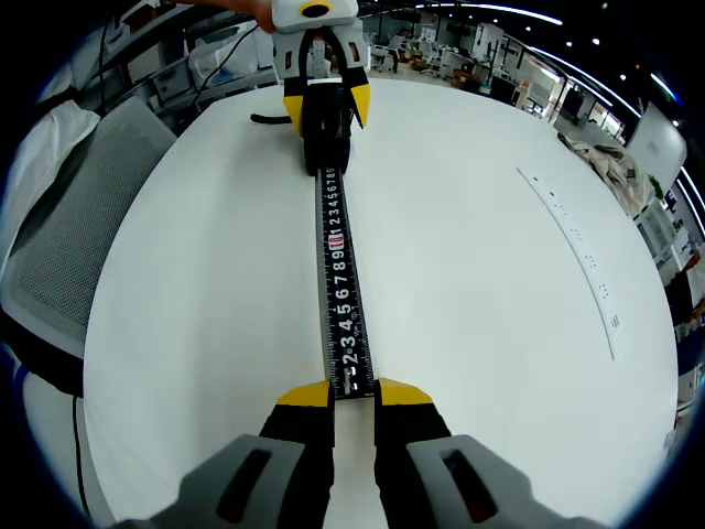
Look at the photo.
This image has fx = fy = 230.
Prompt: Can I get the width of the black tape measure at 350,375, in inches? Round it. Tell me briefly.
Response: I'd put it at 1 inch.

